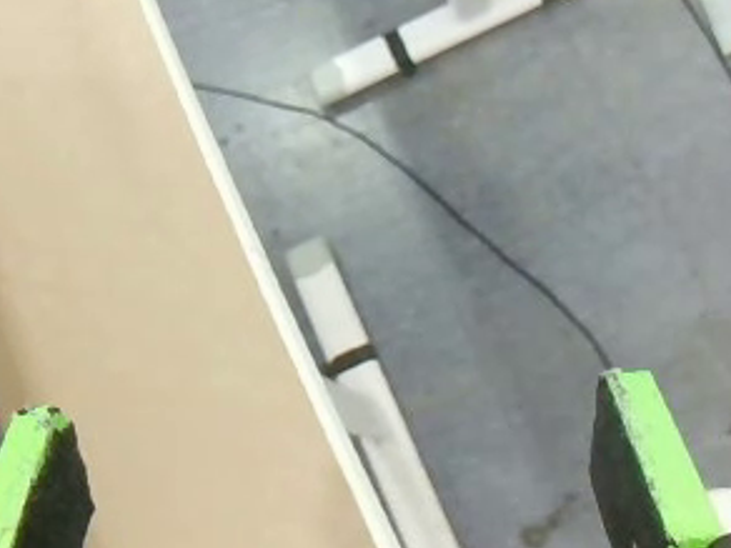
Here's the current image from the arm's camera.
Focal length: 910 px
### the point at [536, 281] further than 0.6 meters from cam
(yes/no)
Yes.

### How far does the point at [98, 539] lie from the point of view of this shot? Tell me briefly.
About 0.300 meters.

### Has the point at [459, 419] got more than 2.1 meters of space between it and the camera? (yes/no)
No.

